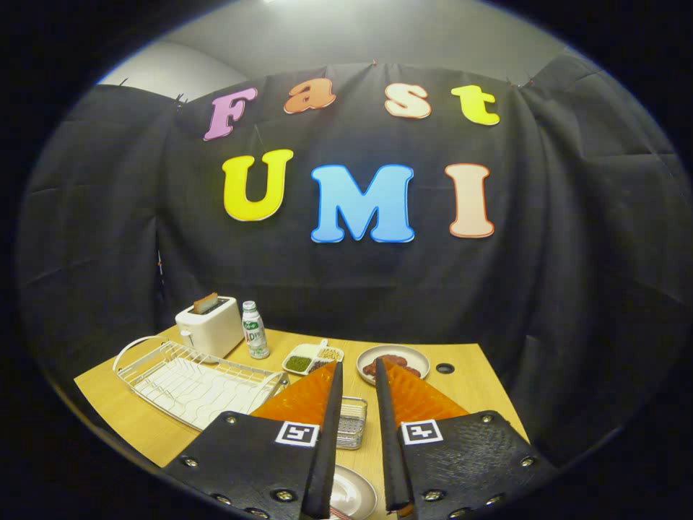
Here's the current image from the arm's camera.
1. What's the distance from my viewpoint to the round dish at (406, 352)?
0.638 m or so.
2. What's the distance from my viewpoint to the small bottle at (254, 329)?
0.592 m or so.
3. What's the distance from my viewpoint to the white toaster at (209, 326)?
0.542 m or so.
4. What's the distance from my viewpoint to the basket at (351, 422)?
0.346 m or so.
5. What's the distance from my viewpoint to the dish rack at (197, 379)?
0.451 m or so.
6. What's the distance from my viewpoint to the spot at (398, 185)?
0.750 m or so.
